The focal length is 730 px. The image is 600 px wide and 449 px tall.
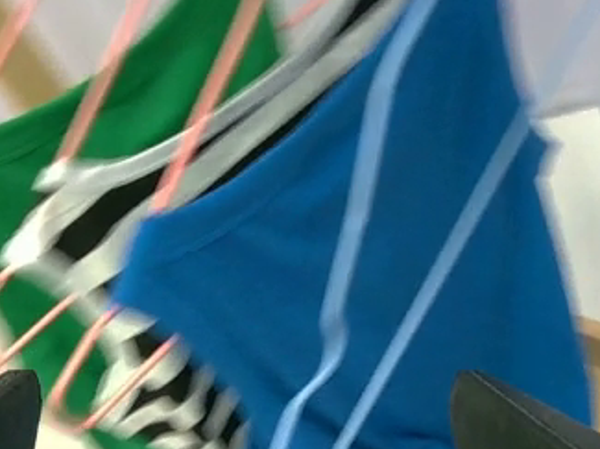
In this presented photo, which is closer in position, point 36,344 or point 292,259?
point 292,259

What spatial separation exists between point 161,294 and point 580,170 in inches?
24.31

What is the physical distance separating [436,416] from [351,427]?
0.09 metres

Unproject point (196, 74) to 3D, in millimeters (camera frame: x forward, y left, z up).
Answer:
(467, 66, 94)

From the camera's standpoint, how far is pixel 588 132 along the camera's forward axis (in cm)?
85.4

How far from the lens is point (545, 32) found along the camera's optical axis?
0.82 m

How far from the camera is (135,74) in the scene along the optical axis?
449 millimetres

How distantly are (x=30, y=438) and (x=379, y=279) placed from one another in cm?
30.8

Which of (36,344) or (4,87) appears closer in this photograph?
(36,344)

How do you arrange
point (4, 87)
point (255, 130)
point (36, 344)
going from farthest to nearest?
point (4, 87) > point (36, 344) > point (255, 130)

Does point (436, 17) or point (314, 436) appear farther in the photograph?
point (314, 436)

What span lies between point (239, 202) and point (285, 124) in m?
0.11

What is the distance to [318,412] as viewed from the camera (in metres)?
0.46

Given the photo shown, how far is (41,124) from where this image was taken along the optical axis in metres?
0.42

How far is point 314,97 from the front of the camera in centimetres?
44.1

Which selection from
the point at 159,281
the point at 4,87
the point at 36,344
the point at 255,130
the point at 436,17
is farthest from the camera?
the point at 4,87

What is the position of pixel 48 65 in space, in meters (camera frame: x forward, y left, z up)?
(0.607, 0.211, 0.133)

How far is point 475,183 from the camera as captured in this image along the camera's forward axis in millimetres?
439

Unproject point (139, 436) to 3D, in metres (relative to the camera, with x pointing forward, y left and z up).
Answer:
(0.485, 0.112, -0.147)

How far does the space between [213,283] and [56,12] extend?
0.52 metres

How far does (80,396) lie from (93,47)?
0.43m

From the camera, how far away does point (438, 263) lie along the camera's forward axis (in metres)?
0.45

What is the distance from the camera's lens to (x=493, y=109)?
0.42 metres
